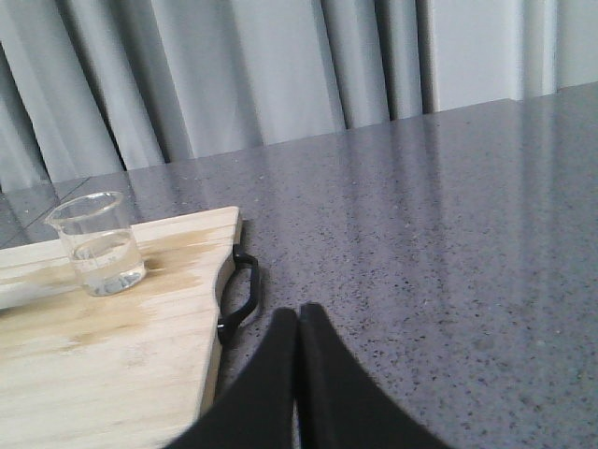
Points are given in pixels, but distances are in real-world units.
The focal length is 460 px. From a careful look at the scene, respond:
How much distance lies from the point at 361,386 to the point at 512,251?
0.27 metres

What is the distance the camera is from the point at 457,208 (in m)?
0.39

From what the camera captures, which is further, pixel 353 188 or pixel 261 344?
pixel 353 188

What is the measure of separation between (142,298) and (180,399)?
0.11 m

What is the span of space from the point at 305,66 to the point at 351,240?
0.41 metres

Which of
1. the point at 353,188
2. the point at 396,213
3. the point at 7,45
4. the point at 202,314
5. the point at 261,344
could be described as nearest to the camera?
the point at 261,344

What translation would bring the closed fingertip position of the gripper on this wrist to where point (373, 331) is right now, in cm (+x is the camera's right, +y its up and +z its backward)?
(4.0, -3.5, -14.3)

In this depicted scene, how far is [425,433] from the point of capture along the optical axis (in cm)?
6.5

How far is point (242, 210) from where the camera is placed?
19.17 inches

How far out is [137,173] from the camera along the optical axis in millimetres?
717

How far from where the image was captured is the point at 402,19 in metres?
0.68

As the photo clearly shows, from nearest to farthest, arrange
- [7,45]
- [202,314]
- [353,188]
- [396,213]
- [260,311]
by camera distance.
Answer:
[202,314], [260,311], [396,213], [353,188], [7,45]

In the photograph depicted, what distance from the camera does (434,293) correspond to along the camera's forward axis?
0.28 metres

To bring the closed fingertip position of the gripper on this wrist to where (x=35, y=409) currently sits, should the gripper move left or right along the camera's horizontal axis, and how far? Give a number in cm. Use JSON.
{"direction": "left", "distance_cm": 13.1}

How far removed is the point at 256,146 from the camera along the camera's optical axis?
0.75 meters

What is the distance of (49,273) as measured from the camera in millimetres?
375

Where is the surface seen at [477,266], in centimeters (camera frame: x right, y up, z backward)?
(11.5, -3.4, -30.2)

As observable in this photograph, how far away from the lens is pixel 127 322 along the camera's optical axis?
28.4 cm

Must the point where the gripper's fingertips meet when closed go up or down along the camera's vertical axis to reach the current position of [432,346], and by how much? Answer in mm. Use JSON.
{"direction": "down", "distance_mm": 37}

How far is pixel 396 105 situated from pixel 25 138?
588mm

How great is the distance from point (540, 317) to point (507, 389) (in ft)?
0.19

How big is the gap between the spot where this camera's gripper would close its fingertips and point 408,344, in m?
0.14

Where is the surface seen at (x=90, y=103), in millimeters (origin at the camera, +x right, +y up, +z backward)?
(-329, 172, -714)

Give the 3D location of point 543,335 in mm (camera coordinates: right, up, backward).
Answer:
(121, -61, -233)

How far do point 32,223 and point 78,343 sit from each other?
14.65 inches

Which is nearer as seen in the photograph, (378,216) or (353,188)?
(378,216)
